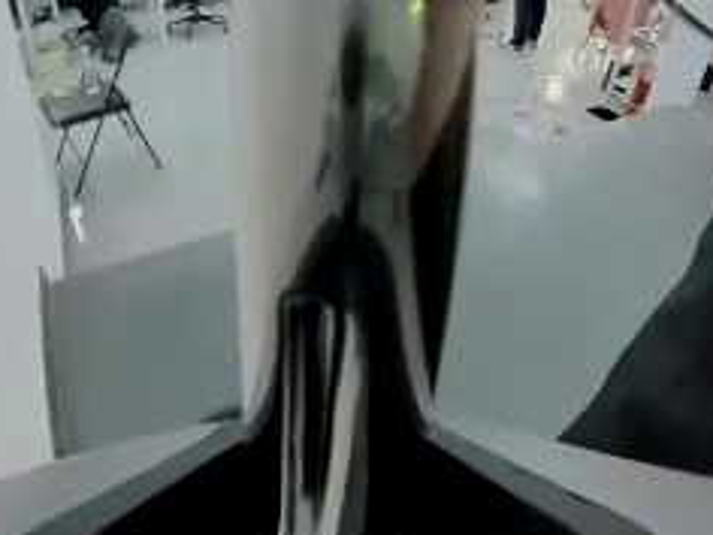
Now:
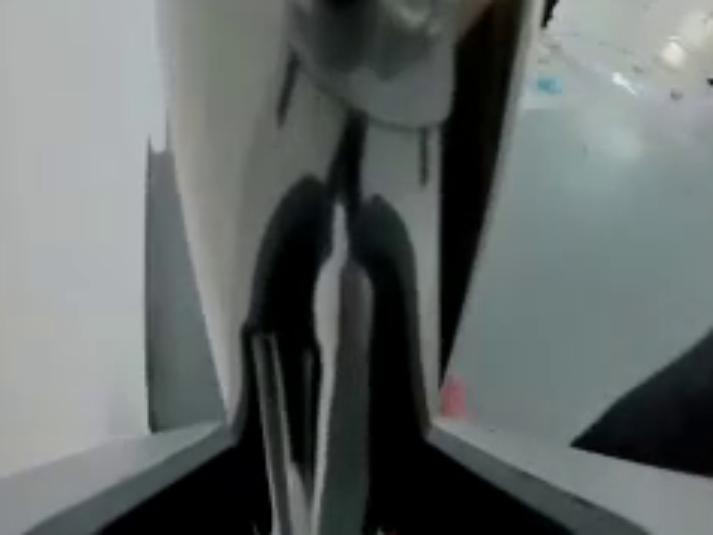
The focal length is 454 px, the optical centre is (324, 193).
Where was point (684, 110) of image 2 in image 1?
[574, 142]
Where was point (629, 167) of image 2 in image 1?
[539, 206]
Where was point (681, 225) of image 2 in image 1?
[591, 254]
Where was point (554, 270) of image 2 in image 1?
[473, 330]
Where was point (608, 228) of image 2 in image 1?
[520, 274]
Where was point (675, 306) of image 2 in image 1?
[602, 337]
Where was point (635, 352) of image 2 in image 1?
[572, 393]
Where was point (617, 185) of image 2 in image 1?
[521, 230]
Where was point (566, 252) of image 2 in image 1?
[482, 308]
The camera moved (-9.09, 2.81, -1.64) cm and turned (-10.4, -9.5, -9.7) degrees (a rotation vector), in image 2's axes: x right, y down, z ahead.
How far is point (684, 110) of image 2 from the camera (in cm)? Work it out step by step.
In image 1: (574, 142)
Lens distortion: too large to triangulate
Depth ≈ 184.9 cm
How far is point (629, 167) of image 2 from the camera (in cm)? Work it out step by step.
In image 1: (539, 206)
Lens distortion: too large to triangulate
Depth ≈ 153.9 cm
